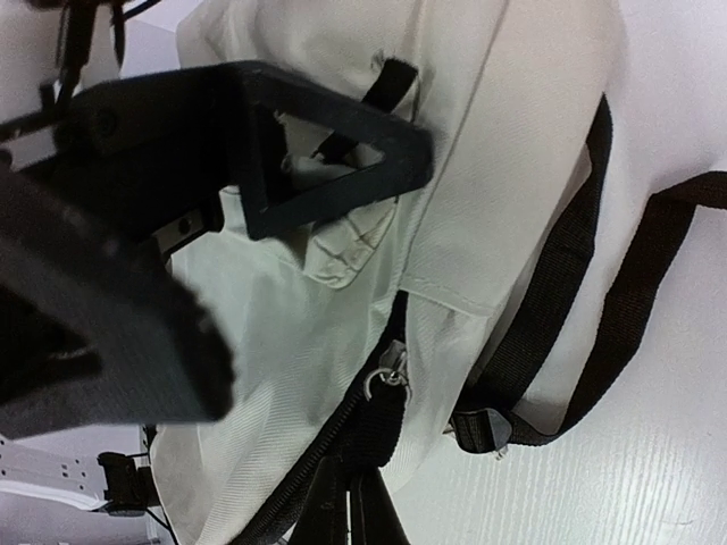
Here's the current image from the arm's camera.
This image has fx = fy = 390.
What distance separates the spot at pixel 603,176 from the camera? Roughly 157 millimetres
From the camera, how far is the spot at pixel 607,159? Roughly 156 millimetres
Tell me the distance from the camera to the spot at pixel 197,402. Roughly 40 millimetres
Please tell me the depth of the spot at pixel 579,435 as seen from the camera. Roughly 166 millimetres
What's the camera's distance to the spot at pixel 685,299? Roughly 137 millimetres
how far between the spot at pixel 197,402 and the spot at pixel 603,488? Roughly 204 millimetres
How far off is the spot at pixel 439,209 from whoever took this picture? Roughly 143 millimetres
